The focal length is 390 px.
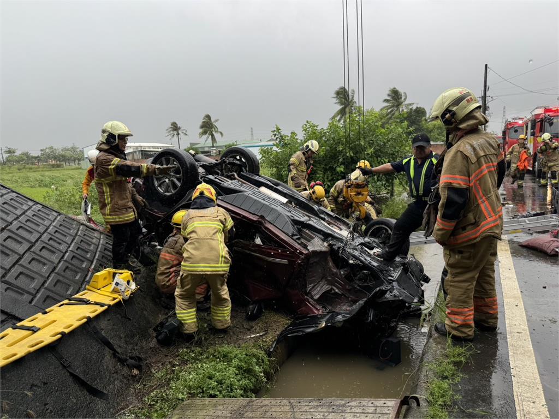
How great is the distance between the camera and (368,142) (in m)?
9.99

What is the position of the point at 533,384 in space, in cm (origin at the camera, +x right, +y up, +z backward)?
(159, -109, -244)

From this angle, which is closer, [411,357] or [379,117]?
[411,357]

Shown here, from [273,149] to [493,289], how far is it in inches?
342

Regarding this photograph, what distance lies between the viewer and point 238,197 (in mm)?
4508

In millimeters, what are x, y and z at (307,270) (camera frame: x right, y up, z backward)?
(274, -606, -3887)

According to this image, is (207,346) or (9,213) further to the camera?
(9,213)

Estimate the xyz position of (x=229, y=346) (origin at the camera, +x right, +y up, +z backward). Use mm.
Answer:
(-463, -1260, -3584)

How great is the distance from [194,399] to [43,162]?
3449 centimetres

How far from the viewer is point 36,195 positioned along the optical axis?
35.9 ft

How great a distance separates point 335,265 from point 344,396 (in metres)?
1.29

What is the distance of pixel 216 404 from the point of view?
2.68 m

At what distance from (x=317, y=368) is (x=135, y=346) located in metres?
1.70

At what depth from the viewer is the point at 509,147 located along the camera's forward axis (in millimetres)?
20891

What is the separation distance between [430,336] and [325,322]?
891mm

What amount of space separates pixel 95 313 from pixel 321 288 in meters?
2.09

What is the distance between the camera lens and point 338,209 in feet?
24.1

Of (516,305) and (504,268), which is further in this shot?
(504,268)

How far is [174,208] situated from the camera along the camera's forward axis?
487 cm

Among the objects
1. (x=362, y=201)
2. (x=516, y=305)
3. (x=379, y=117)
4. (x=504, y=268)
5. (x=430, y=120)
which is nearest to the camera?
(x=430, y=120)

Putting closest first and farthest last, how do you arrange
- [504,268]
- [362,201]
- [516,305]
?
[516,305]
[504,268]
[362,201]

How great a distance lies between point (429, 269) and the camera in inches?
236

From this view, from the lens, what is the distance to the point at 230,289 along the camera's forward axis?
14.8 ft
